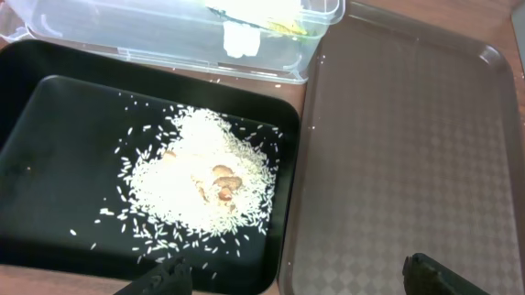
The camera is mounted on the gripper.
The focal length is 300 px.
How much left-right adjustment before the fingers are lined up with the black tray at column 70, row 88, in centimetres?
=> Around 22.6 centimetres to the left.
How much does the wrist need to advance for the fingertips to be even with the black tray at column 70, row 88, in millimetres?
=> Roughly 228 millimetres ahead of the tips.
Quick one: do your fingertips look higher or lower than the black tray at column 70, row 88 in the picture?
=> In the picture, the fingertips appear lower than the black tray at column 70, row 88.
